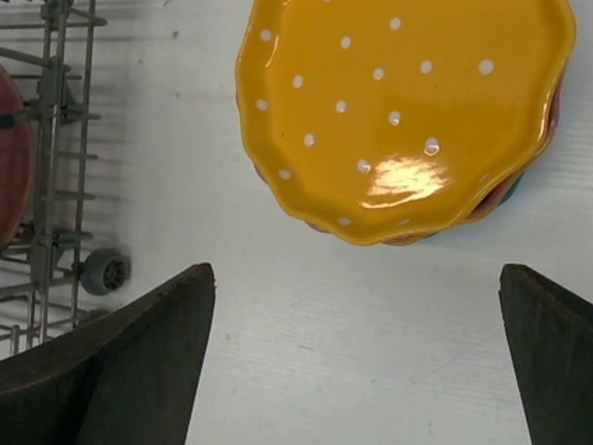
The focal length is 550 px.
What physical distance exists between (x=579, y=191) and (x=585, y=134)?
0.03 m

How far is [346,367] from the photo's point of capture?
0.37 meters

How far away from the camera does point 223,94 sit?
405 mm

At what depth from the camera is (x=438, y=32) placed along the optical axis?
26.4 cm

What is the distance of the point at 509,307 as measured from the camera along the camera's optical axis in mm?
135

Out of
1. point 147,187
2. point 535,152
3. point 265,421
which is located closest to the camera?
point 535,152

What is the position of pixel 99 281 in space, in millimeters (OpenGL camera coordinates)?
(-143, -42, -423)

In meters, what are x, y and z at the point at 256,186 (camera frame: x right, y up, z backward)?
(-0.028, 0.026, -0.395)

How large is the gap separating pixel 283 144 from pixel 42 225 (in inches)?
6.94

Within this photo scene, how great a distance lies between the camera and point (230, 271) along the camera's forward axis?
0.41 meters

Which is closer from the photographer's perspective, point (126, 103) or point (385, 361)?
point (385, 361)

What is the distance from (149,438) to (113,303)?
364mm

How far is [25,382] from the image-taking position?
7.9cm

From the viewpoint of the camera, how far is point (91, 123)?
462 millimetres

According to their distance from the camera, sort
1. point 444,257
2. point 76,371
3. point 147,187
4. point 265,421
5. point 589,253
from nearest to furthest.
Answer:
1. point 76,371
2. point 589,253
3. point 444,257
4. point 265,421
5. point 147,187

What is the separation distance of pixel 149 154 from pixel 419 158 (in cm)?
24.1

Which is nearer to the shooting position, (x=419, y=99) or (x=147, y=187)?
(x=419, y=99)

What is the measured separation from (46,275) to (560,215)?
329 mm

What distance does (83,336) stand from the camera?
102 mm

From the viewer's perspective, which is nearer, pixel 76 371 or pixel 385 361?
pixel 76 371

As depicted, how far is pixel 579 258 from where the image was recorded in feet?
0.99

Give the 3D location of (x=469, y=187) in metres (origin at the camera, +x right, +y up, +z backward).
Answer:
(0.081, 0.016, -0.251)

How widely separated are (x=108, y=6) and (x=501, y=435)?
0.43 meters
